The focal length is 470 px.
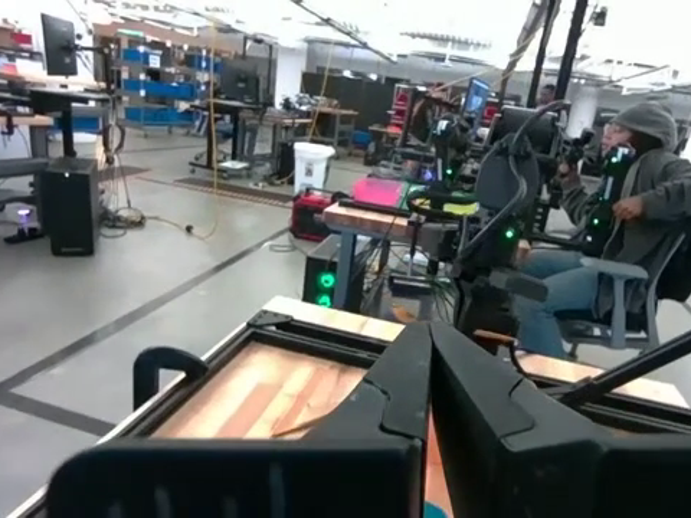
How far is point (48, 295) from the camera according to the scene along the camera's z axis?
2809 mm

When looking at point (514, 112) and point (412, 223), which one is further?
point (412, 223)

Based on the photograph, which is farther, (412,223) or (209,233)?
(209,233)

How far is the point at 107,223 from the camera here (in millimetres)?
4067

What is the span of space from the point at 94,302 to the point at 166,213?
194.8 cm

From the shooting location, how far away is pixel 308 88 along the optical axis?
5.51 meters

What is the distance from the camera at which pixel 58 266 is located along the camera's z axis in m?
3.19

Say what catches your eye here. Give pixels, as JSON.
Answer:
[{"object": "person", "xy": [657, 193]}]

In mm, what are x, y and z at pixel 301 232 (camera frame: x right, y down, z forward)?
(-381, -239, 4240)

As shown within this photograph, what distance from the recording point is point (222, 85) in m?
5.49

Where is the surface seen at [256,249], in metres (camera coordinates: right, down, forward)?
(-0.716, -0.077, 3.920)

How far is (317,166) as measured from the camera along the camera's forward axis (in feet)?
16.73

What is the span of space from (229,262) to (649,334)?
9.185ft

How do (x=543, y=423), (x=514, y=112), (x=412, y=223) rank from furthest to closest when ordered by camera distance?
(x=412, y=223), (x=514, y=112), (x=543, y=423)

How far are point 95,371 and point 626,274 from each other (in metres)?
2.28

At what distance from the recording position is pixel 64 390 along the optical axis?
6.594ft

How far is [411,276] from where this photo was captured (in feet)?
9.54

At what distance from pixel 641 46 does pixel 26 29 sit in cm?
558.9
